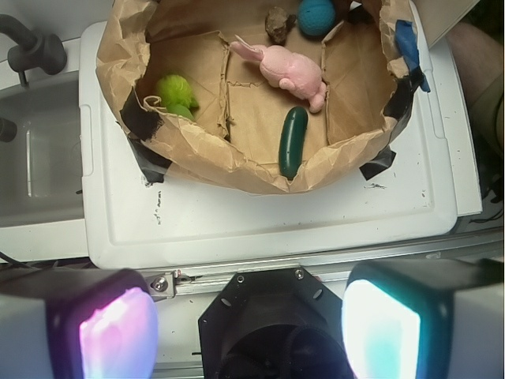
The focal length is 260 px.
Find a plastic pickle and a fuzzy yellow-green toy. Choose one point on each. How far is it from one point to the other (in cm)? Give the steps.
Plastic pickle: pixel (293, 142), depth ≈ 26.3 cm
Fuzzy yellow-green toy: pixel (175, 93), depth ≈ 25.9 cm
Offset in the image plane ≈ 12.9 cm
Depth offset = 26.3 - 25.9 = 0.4 cm
Distance = √(offset in the image plane² + depth offset²) = √(12.9² + 0.4²) = 12.9 cm
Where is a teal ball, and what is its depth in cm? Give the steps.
Location: (316, 16)
Edge pixels: (297, 18), (334, 18)
Span in the image = 334 - 297 = 37 px
True span ≈ 3.9 cm
Depth = focal length × true span / span in the image = 260 × 3.9 / 37 = 27.4 cm
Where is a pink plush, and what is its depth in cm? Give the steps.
Location: (289, 69)
Edge pixels: (270, 84), (291, 52)
Span in the image = √((291 - 270)² + (84 - 52)²) = 38 px
True span ≈ 3.6 cm
Depth = focal length × true span / span in the image = 260 × 3.6 / 38 = 24.6 cm
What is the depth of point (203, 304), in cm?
27.7
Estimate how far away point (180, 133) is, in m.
0.168
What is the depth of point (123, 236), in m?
0.285
